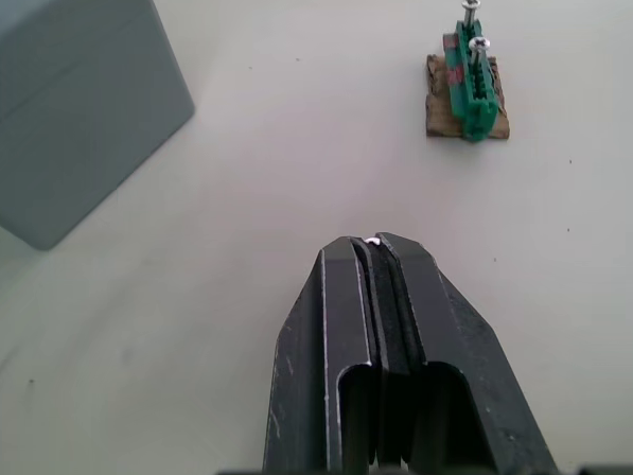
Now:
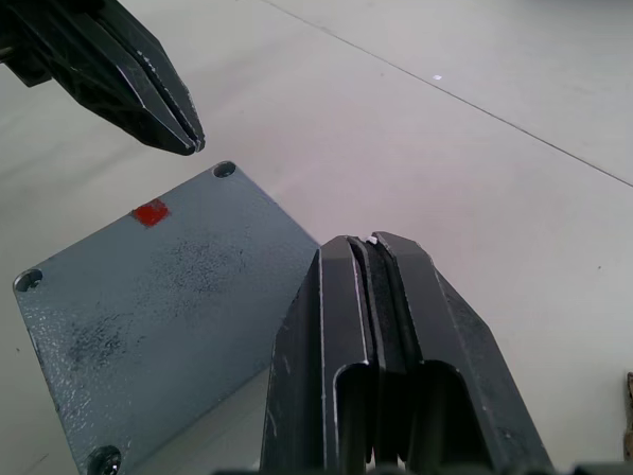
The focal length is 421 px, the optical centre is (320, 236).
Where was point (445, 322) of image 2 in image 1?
on the gripper
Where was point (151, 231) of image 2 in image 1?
out of view
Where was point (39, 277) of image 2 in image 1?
out of view
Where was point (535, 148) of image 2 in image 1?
out of view
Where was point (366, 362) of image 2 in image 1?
on the gripper
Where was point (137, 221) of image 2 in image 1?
out of view
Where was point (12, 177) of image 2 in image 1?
out of view
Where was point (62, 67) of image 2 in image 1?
out of view
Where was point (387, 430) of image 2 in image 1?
on the gripper
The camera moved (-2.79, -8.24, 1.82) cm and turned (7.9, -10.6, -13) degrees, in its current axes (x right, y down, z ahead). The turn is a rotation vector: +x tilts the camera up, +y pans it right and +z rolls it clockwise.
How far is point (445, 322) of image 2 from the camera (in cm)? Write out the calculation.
Match in image 1: it moves with the camera, so can't triangulate
Depth by eye ≈ 6.3 cm
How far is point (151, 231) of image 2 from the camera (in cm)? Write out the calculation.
Match in image 1: out of view, so can't triangulate
Depth by eye ≈ 13.1 cm
